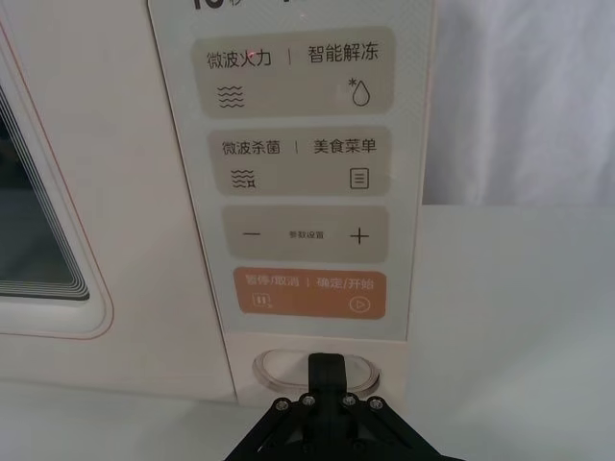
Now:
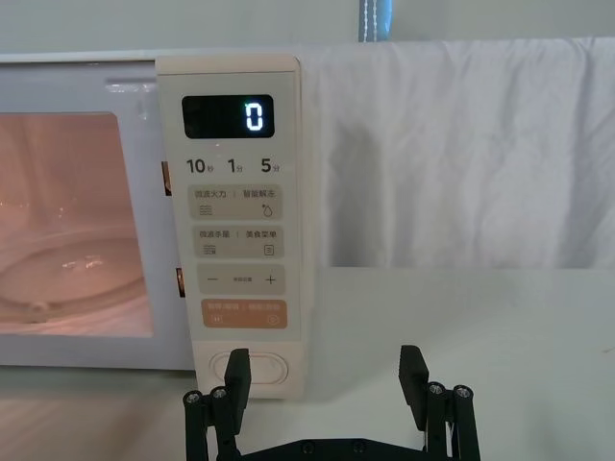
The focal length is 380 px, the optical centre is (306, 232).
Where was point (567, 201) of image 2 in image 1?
out of view
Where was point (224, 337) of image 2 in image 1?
[274, 329]
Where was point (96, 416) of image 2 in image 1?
[98, 423]
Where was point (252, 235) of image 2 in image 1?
[326, 149]
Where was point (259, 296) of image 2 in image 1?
[337, 264]
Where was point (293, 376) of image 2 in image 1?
[388, 387]
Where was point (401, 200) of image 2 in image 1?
[505, 113]
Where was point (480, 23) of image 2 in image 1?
out of view
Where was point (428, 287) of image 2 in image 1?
[553, 234]
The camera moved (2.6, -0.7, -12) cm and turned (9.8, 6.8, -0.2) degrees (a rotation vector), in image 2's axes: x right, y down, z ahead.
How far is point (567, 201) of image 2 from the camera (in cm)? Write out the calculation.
In image 1: out of view, so can't triangulate
Depth by eye ~ 57.2 cm
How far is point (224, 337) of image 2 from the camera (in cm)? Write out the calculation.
In image 1: (274, 329)
Lens distortion: small
Without the rotation = (274, 329) rotated by (-9.8, -6.8, 0.2) degrees = (224, 405)
Disparity in y = 405 - 337 = 68 px
Pixels from centre = 405 - 232 = 173 px
Depth = (focal length * move down - pixels from centre * move ahead) / disparity = (380 * (-0.7) - 173 * (-12)) / 68 = (-266 - (-2076)) / 68 = 1810 / 68 = 26.6 cm
